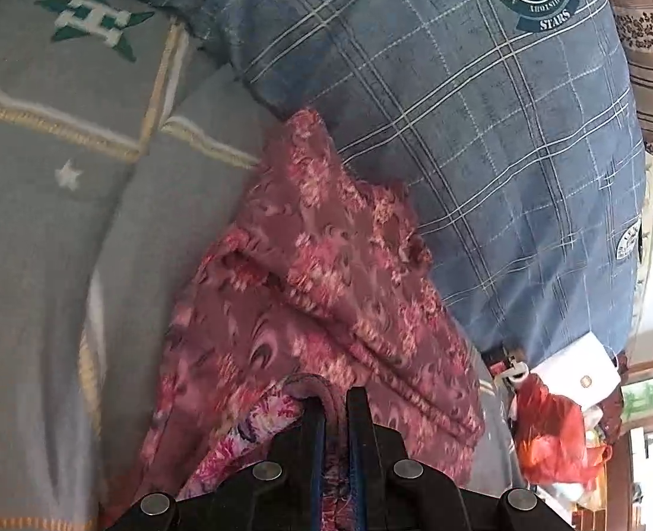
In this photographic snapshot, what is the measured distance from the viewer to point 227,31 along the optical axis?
308 millimetres

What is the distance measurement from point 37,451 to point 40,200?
0.13m

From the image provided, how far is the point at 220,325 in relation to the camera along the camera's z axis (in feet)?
0.70

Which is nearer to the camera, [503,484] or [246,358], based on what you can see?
[246,358]

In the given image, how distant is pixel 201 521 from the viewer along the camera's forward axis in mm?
59

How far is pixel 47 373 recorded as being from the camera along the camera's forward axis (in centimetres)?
13.7

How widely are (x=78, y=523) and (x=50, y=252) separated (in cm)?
14.2

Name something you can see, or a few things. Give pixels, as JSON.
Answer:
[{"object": "red floral garment", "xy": [325, 303]}]

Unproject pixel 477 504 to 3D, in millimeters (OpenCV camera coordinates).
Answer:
(33, 51, 62)

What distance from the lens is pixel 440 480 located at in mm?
67

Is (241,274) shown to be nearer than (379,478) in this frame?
No

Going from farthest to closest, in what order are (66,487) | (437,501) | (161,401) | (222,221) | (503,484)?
1. (503,484)
2. (222,221)
3. (161,401)
4. (66,487)
5. (437,501)

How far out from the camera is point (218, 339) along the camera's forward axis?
0.689 ft

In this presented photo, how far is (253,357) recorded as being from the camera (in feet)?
0.72

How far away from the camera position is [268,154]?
317 mm

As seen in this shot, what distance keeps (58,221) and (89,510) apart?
0.509ft

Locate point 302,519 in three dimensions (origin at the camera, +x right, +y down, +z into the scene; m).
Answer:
(-0.005, 0.051, 0.061)

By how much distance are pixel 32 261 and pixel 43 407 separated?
75 mm
